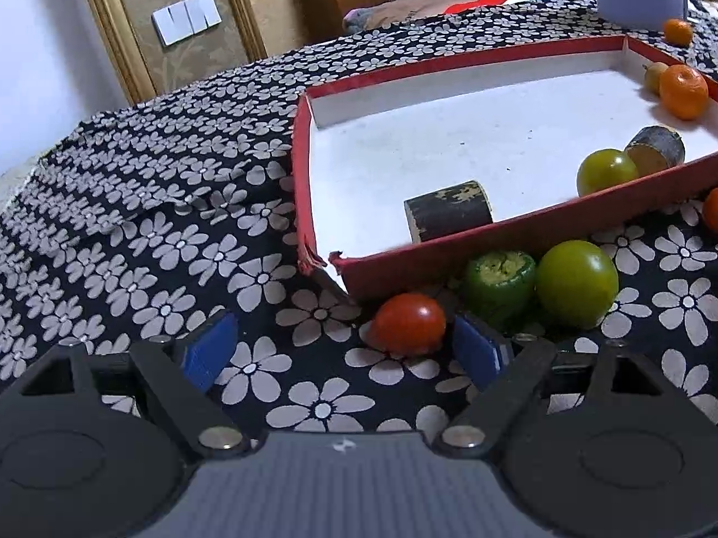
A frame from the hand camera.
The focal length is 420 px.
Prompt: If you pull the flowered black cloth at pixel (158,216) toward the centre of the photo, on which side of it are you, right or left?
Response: right

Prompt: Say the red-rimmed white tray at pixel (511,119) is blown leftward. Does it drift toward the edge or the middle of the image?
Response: the middle

